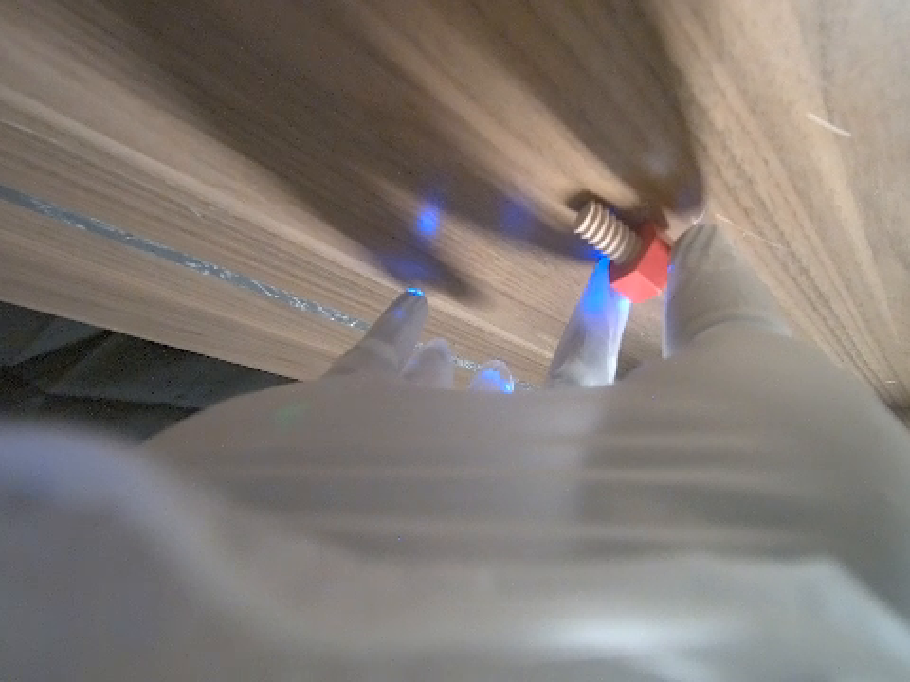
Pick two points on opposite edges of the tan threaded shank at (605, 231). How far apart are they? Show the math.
Physical size ≈ 2.4 cm
Edge pixels: (581, 212), (636, 255)
Size in pixels = √((636 − 581)² + (255 − 212)²) = 70 px
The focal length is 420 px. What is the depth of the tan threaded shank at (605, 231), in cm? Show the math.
Depth = focal length × physical size / size in pixels = 420 × 2.4 / 70 = 14.4 cm
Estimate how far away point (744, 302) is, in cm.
8.8
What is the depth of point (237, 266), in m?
0.222
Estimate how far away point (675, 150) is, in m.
0.113
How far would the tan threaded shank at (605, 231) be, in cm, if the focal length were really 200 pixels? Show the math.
Depth = focal length × physical size / size in pixels = 200 × 2.4 / 70 = 6.9 cm
